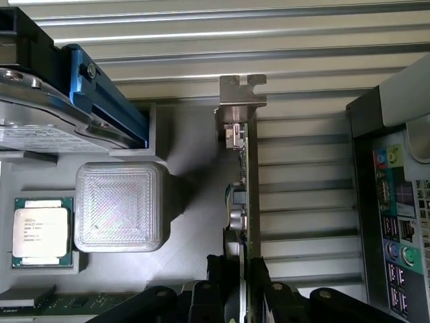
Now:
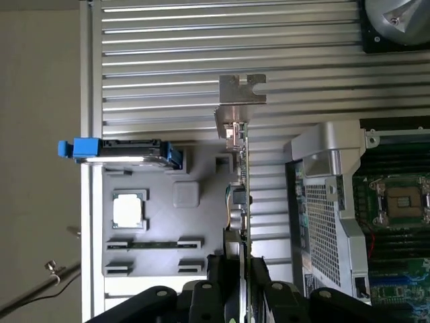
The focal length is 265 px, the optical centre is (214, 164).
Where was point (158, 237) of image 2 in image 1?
[105, 282]
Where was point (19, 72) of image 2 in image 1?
out of view
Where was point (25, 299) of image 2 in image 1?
out of view
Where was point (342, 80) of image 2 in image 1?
out of view
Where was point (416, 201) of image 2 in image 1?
out of view
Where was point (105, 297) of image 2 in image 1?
out of view
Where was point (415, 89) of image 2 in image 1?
out of view
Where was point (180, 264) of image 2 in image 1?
out of view
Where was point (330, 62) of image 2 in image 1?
out of view
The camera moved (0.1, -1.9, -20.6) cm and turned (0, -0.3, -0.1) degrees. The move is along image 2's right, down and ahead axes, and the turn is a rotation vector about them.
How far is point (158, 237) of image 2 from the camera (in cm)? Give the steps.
Match in image 1: (105, 282)
Lens distortion: small
Without the rotation = (105, 282) rotated by (0, 0.3, 0.1) degrees = (106, 282)
Shift in x = 106 − 158 = -52 px
Pixels from centre = 106 − 214 = -108 px
Depth = (focal length × move right − pixels from centre × move ahead) / shift = (265 × 0.1 − (-108) × (-20.6)) / (-52) = (26.5 − 2224.8) / (-52) = -2198.3 / (-52) = 42.3 cm
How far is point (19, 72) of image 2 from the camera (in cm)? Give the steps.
Match in image 1: out of view, so can't triangulate
Depth ≈ 135.0 cm
